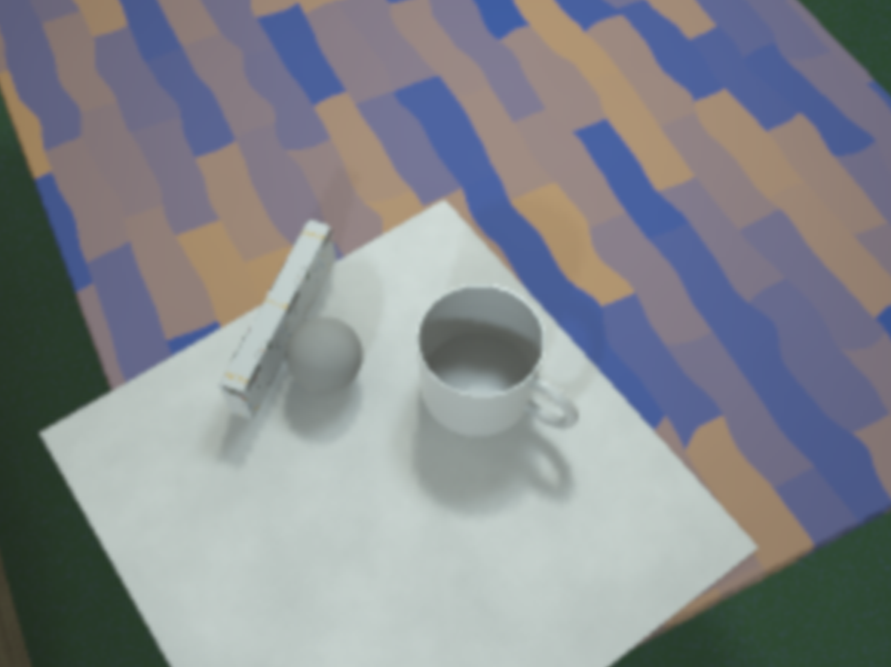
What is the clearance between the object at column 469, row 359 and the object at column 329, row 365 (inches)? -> 1.7
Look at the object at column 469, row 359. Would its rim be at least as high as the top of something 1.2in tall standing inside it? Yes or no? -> yes
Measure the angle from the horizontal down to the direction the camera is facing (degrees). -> 60
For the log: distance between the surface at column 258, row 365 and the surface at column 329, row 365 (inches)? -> 2.0
